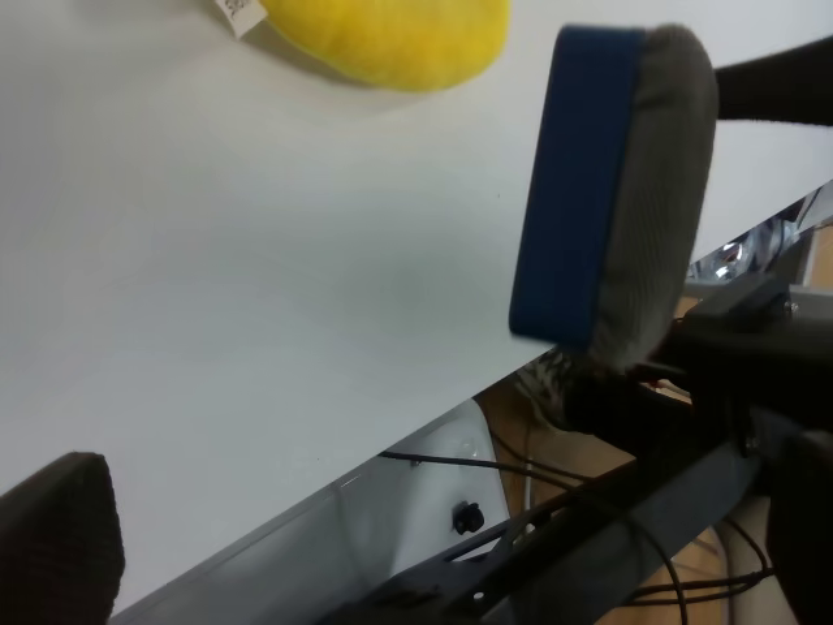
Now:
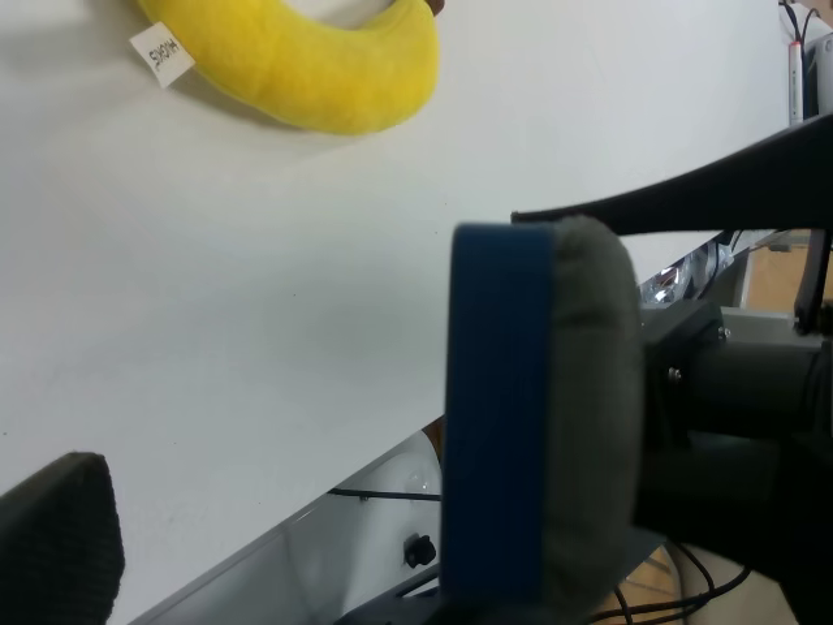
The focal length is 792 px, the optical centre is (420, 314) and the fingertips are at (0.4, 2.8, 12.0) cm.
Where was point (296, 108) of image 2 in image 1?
[365, 60]
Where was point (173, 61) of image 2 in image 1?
[248, 11]
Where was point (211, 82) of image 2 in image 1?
[283, 35]
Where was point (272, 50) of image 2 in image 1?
[345, 1]
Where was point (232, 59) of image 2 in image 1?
[304, 10]
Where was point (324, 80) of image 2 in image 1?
[395, 32]
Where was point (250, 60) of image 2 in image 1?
[323, 12]
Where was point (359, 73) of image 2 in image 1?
[431, 24]
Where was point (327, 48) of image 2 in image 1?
[399, 2]
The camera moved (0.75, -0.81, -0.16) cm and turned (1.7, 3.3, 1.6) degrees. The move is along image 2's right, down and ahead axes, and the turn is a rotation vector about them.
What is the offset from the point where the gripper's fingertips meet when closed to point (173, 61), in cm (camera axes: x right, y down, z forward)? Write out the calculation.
In image 1: (248, 11)
Lens distortion: small
Without the rotation = (248, 11) rotated by (-1.7, -3.3, -1.6) degrees = (194, 39)
Disparity in y = 39 − 61 = -22 px
Pixels from centre = 39 − 314 = -275 px
Depth = (focal length × move down − pixels from centre × move ahead) / disparity = (792 × (-0.81) − (-275) × (-0.16)) / (-22) = (-641.52 − 44) / (-22) = -685.52 / (-22) = 31.2 cm
Right of the camera ≈ -9.6 cm
Down from the camera ≈ -9.8 cm
From the fingertips = (right, down, depth) − fingertips = (-9.6, -9.8, 31.2) − (0.4, 2.8, 12.0) = (-10.0, -12.6, 19.2) cm
Would closing now pinch that exact spot? no
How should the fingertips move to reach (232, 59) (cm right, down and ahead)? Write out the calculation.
In image 1: (304, 10)
Lens distortion: small
Without the rotation = (304, 10) rotated by (-1.7, -3.3, -1.6) degrees = (250, 38)
Disparity in y = 38 − 59 = -21 px
Pixels from centre = 38 − 314 = -276 px
Depth = (focal length × move down − pixels from centre × move ahead) / disparity = (792 × (-0.81) − (-276) × (-0.16)) / (-21) = (-641.52 − 44.16) / (-21) = -685.68 / (-21) = 32.7 cm
Right of the camera = (x − centre x) × depth / focal length = (232 − 420) × 32.7 / 792 = -7.8 cm
Down from the camera = (y − centre y) × depth / focal length = (59 − 314) × 32.7 / 792 = -10.5 cm
From the fingertips = (right, down, depth) − fingertips = (-7.8, -10.5, 32.7) − (0.4, 2.8, 12.0) = (-8.2, -13.3, 20.7) cm
Would closing now pinch that exact spot? no
